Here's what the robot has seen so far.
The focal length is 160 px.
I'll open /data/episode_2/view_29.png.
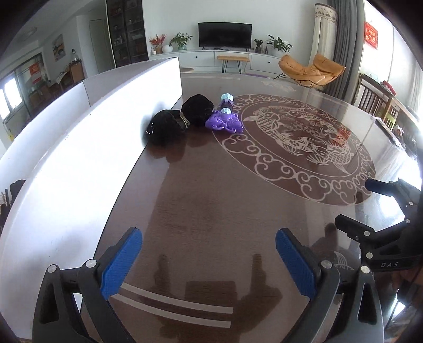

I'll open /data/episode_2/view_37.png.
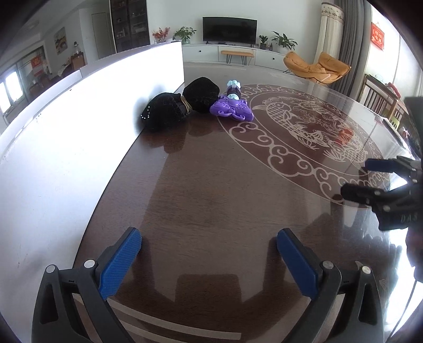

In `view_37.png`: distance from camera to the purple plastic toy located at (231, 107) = 19.9 centimeters
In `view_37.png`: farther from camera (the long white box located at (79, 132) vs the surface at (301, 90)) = The surface at (301, 90)
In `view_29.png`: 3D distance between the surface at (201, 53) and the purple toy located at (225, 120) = 280.2 centimeters
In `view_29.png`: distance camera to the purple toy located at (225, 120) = 23.8 centimeters
